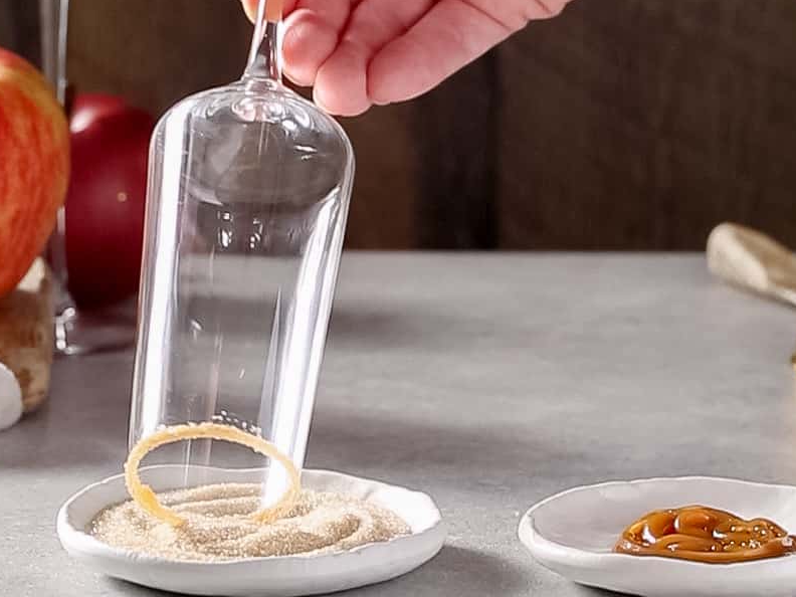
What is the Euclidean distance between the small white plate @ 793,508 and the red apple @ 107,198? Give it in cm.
about 31.7cm

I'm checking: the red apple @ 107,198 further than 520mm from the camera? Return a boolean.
true

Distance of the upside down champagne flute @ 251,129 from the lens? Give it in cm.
about 88.9cm

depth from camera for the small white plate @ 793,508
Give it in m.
about 0.880m

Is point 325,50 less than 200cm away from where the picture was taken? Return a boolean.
true

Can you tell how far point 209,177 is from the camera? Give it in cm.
about 89.2cm

